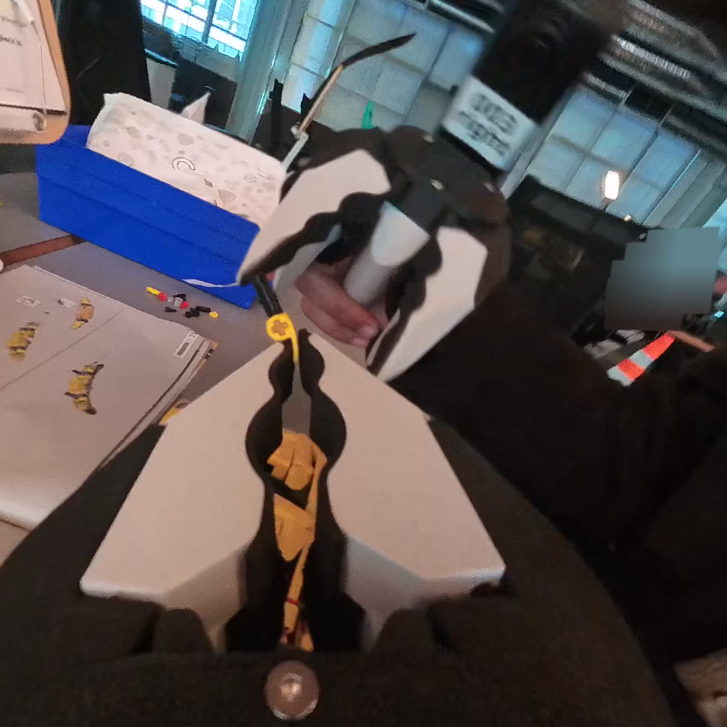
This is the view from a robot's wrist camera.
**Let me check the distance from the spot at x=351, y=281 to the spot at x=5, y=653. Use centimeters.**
21.8 centimeters

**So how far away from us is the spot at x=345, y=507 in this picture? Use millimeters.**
76 millimeters

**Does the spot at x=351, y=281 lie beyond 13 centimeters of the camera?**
yes

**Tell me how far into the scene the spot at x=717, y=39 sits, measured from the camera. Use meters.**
4.770 meters

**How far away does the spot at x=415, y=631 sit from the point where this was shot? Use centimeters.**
5.8 centimeters

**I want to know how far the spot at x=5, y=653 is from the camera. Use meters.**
0.049 meters

